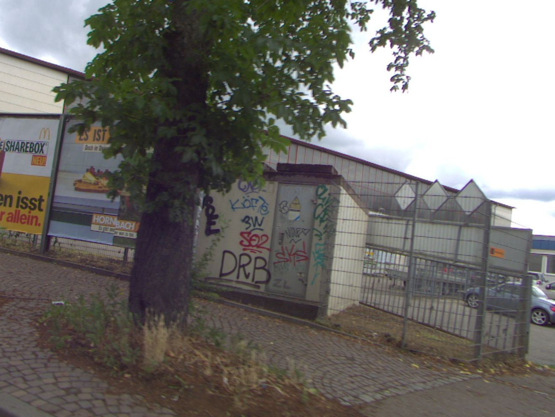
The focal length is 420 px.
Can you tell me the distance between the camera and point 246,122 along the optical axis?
4225mm

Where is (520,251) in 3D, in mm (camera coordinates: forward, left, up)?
(7896, -4221, -721)

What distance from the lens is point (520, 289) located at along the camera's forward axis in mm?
7664

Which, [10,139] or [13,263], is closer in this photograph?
[13,263]

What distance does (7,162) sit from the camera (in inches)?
369

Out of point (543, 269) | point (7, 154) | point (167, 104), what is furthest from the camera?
point (543, 269)

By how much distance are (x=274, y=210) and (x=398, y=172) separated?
34.3 meters

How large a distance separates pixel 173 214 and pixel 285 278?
4.62 metres

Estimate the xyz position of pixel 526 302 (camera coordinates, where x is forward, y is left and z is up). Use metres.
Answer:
(7.95, -4.35, -1.61)

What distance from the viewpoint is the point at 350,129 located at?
13.3 feet

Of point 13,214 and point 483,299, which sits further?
point 13,214

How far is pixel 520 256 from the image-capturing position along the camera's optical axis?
831cm

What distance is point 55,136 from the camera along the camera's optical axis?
918 centimetres

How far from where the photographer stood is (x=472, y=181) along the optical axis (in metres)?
9.42

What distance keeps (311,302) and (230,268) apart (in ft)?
5.83

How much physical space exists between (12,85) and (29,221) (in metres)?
17.5

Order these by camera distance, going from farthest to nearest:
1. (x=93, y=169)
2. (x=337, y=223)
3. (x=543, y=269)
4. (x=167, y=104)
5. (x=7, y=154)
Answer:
1. (x=543, y=269)
2. (x=7, y=154)
3. (x=93, y=169)
4. (x=337, y=223)
5. (x=167, y=104)

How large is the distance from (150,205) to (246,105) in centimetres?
129

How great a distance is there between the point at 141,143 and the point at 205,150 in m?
0.61

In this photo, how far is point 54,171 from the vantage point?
29.4 feet

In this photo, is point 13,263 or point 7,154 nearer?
point 13,263

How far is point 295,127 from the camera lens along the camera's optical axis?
12.5 feet

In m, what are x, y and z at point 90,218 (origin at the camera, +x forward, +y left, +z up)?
(8.61, 3.95, -0.20)
